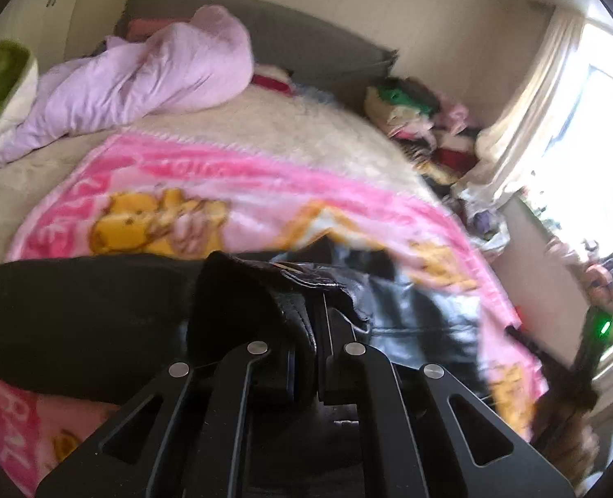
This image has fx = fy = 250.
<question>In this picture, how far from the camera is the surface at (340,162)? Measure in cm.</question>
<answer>It's 78.7 cm away.</answer>
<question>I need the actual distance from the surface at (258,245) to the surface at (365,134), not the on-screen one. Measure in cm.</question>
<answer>Looks like 111.8 cm.</answer>
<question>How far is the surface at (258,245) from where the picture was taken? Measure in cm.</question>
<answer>The surface at (258,245) sits about 36.2 cm away.</answer>
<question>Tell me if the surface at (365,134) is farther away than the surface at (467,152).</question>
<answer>No.</answer>
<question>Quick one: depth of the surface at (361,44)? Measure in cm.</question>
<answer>Estimated at 139.3 cm.</answer>
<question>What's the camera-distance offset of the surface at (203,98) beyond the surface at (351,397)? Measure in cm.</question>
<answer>59.2 cm behind.</answer>
